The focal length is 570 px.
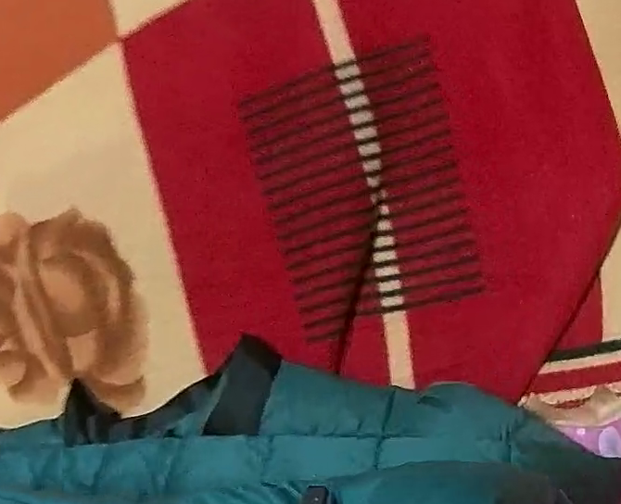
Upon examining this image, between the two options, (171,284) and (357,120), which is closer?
(357,120)

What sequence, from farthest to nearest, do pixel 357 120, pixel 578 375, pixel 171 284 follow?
pixel 171 284, pixel 357 120, pixel 578 375

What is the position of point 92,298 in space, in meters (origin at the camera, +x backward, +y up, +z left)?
(-0.373, -0.027, 0.150)

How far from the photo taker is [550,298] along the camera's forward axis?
0.268 m

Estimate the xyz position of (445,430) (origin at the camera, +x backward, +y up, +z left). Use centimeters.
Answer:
(-24.4, -8.0, -6.1)

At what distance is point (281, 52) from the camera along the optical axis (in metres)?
0.306

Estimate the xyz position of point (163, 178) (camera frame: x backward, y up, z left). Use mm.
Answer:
(-341, 47, 90)

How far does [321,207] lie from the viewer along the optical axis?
1.010 feet

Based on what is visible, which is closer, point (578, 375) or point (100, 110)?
point (578, 375)

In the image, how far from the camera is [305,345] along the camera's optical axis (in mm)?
317

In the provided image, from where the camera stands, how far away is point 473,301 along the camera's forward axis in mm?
283

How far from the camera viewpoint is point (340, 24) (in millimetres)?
293

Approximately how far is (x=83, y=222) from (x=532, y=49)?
0.293 m

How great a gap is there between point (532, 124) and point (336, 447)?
18.2 centimetres

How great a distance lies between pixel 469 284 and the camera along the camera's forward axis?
11.16 inches

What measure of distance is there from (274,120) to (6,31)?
0.243 m

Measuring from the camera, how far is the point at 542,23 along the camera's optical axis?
0.843 feet

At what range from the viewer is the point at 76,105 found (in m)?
0.358

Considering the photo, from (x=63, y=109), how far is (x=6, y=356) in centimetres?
20.1

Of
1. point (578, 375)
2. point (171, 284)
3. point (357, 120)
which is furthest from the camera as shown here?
point (171, 284)

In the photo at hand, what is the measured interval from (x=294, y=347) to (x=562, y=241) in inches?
6.16

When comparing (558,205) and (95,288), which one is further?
(95,288)

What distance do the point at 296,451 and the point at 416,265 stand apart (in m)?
0.114
